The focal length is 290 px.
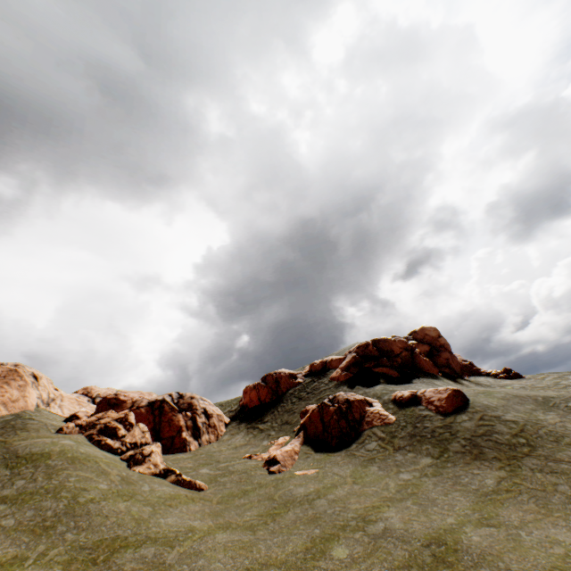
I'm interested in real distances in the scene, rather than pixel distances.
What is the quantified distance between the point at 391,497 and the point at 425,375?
19.5m

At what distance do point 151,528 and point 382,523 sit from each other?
8.82m

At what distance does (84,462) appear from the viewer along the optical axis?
14.4 metres

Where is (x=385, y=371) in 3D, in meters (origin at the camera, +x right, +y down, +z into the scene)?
(10.07, 8.64, 28.66)

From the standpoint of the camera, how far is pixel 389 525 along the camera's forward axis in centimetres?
1070

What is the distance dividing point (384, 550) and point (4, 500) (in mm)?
14195

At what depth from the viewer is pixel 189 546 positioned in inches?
395

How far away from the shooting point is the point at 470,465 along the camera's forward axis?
1437 centimetres

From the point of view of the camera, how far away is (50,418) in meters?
24.2

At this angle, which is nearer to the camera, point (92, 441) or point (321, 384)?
point (92, 441)

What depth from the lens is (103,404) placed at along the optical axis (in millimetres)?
27062

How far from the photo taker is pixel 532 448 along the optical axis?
1452 cm

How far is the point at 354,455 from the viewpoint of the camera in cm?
1791

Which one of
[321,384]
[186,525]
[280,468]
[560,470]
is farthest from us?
[321,384]

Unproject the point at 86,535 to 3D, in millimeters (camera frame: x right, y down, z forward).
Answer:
(-6984, 8766, 10000)

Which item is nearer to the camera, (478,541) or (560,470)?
(478,541)

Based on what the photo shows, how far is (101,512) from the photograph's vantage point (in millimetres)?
11242

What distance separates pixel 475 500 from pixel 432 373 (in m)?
20.5

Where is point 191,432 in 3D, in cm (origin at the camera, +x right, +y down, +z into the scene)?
(-864, 1347, 2620)

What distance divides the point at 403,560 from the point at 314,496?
5767mm

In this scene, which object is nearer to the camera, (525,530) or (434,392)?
(525,530)

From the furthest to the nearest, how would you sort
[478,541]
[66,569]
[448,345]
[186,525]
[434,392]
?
[448,345], [434,392], [186,525], [478,541], [66,569]

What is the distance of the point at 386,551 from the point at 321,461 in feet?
30.4
